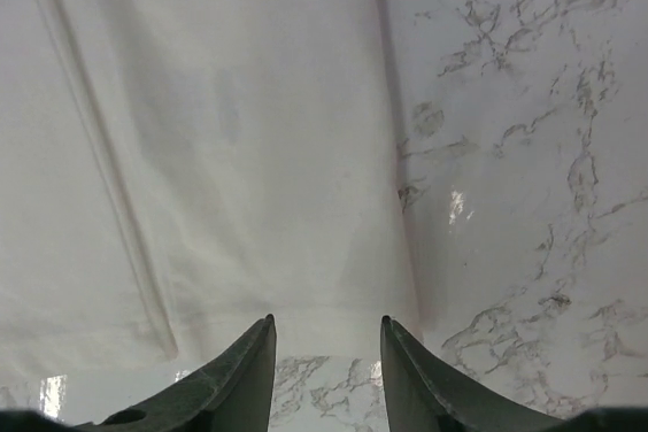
Looking at the image, is the white cloth @ 182,153 situated on the gripper's left or right?
(a) right (b) left
Answer: (b)
How far in front of the end effector tip, along its axis, is the white cloth @ 182,153?
(a) 16.3 cm (b) 2.7 cm (c) 8.9 cm (d) 4.9 cm
Answer: (c)
